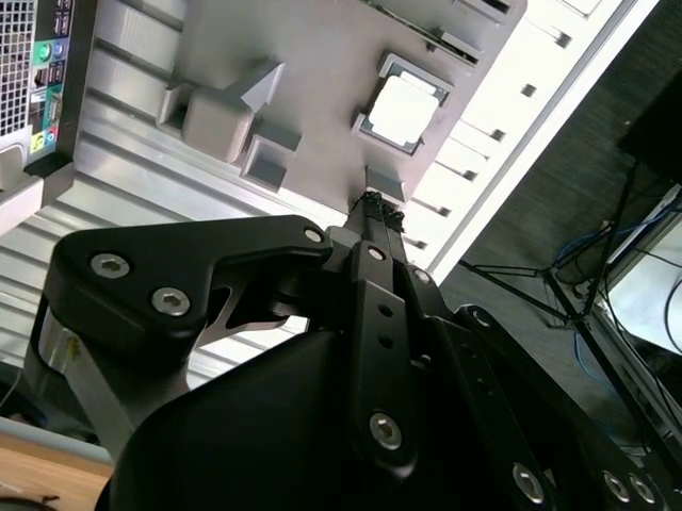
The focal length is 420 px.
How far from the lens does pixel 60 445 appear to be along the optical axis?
0.86 meters

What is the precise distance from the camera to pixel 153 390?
2.75 inches

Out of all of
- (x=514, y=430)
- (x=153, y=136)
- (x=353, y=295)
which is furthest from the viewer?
(x=153, y=136)

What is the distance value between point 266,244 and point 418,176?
28.3cm

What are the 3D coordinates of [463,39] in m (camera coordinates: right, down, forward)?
(0.090, -0.155, 0.304)

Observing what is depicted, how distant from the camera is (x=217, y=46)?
1.034 feet

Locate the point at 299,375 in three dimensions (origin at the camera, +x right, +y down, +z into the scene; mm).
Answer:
(-7, 22, 75)

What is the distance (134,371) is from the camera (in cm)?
7.1

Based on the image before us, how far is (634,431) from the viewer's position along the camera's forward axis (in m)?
1.79

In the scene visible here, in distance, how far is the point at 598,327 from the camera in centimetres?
104.8

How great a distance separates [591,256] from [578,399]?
749 millimetres

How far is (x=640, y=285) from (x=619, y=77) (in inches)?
23.98

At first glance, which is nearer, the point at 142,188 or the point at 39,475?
the point at 142,188

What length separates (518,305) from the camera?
4.830ft

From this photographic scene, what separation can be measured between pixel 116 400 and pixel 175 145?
0.34m

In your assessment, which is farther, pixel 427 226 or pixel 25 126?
pixel 427 226

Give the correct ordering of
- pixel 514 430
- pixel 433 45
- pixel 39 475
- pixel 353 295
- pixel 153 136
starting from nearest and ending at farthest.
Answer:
pixel 514 430, pixel 353 295, pixel 433 45, pixel 153 136, pixel 39 475

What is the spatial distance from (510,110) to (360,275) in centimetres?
29.2

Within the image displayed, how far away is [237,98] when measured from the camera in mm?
212

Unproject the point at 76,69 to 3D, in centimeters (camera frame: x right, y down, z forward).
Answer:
(-19.9, -13.9, 31.6)

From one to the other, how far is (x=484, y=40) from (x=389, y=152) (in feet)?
0.35

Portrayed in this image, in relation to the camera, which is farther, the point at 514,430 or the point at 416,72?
the point at 416,72

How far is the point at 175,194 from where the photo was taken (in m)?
0.39
